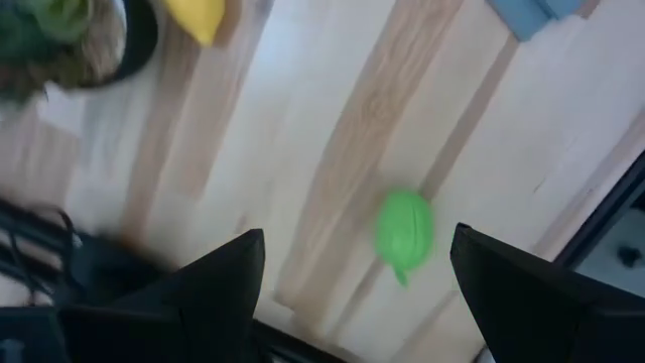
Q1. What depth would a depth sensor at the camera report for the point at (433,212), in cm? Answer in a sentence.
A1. Judging by eye, the point at (433,212) is 29.3 cm from the camera.

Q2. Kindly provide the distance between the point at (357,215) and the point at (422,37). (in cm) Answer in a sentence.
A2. Between the point at (357,215) and the point at (422,37), the distance is 15.8 cm.

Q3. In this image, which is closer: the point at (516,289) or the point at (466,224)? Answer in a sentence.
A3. Between the point at (516,289) and the point at (466,224), the one that comes first in depth is the point at (516,289).

